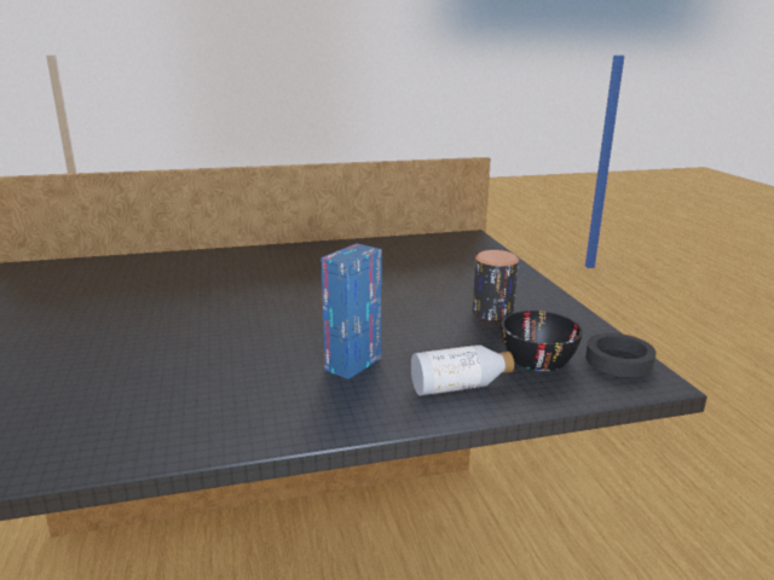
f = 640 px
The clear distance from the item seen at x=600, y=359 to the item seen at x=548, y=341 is 18mm.
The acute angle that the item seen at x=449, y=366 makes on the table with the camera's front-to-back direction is 74 deg.
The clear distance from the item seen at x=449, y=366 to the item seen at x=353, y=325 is 77mm.
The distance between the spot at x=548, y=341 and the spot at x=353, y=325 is 333mm.
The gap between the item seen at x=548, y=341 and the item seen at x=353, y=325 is 186mm.
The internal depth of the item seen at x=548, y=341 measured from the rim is 48mm.
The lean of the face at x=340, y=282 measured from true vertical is 0 deg.
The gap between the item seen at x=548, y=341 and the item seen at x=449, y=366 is 26mm.
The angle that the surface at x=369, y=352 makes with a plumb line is 0 deg.
